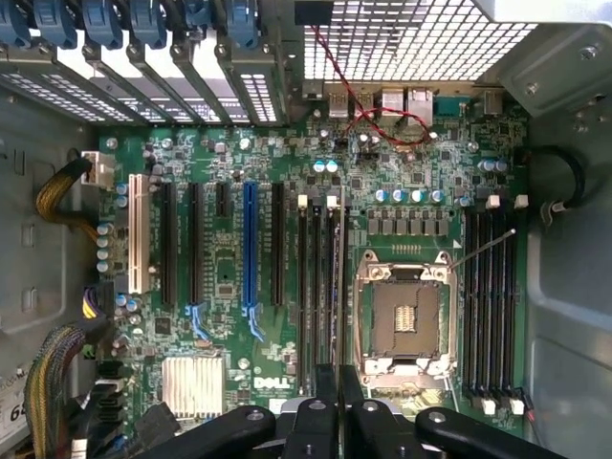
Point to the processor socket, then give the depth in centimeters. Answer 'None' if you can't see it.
x=404, y=316, 28.3 cm

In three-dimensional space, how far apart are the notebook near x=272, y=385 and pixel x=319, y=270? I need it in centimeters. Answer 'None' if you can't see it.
None

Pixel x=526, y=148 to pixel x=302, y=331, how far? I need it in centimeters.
21.5 cm

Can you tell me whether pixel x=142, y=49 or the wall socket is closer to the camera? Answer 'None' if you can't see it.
None

